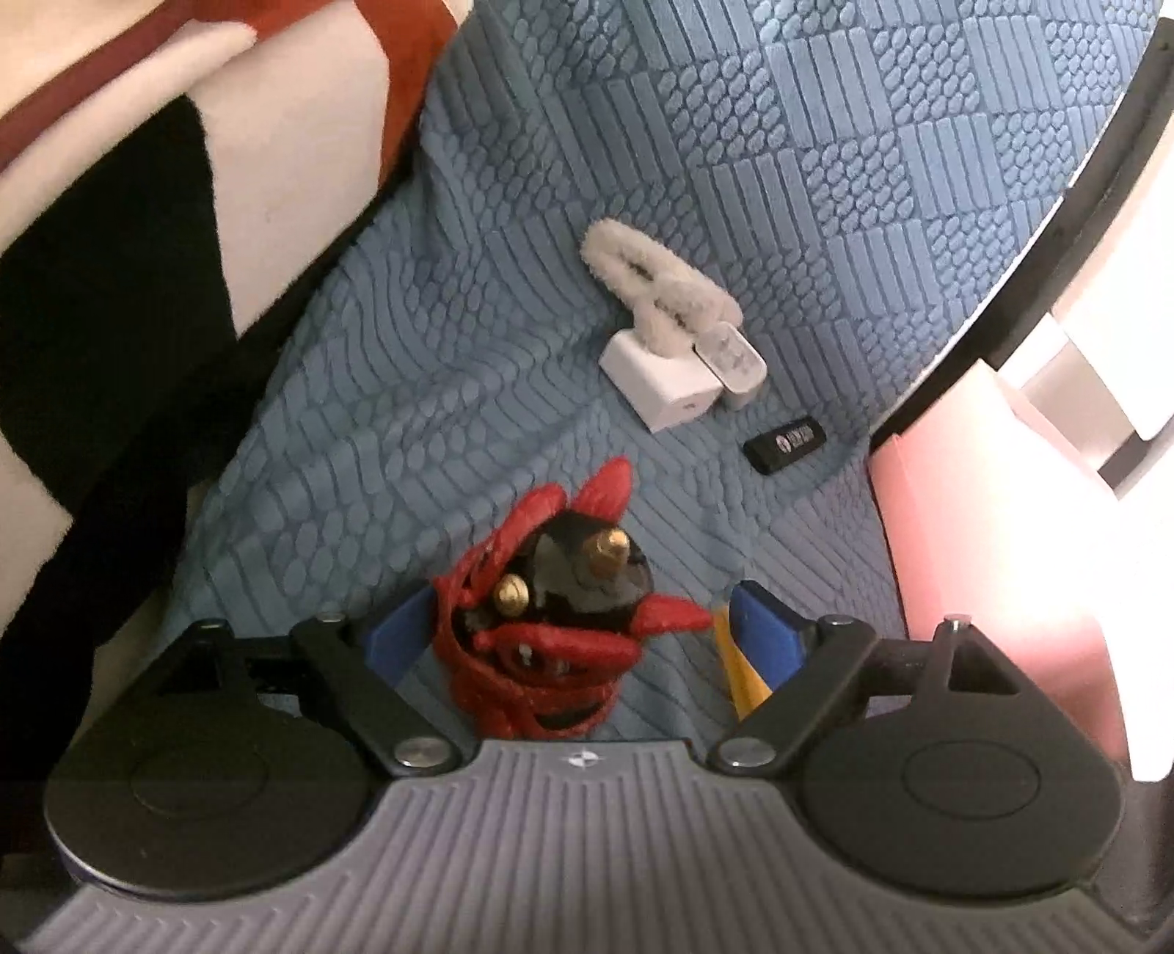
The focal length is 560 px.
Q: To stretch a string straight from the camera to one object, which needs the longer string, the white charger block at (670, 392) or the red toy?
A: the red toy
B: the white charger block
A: B
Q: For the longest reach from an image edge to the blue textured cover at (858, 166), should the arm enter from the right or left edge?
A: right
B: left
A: B
